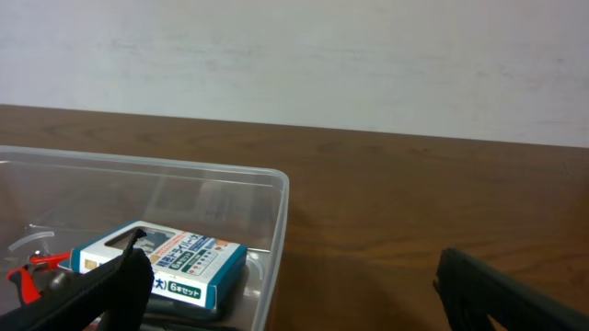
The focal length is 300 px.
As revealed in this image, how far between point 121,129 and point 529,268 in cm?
64.9

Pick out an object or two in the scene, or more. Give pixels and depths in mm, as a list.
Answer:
- box (175, 262): 249 mm

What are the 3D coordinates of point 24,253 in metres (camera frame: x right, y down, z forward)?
(-0.276, 0.092, 0.305)

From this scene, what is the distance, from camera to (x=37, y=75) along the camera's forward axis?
0.602 meters

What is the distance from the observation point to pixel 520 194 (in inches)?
17.19

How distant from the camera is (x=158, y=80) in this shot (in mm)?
575

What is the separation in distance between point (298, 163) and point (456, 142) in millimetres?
326

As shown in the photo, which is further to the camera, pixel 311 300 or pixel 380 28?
pixel 380 28

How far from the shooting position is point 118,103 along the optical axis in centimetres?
60.8

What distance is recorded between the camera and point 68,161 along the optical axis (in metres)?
0.280

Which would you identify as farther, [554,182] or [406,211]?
[554,182]

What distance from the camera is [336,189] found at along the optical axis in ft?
1.404

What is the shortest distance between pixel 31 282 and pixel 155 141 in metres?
0.307

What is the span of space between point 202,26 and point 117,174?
13.55 inches

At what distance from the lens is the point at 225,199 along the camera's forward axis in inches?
11.75

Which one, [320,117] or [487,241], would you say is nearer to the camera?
[487,241]

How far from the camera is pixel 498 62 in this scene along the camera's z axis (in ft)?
1.684

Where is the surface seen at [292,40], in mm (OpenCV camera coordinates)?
(1, -215, 520)
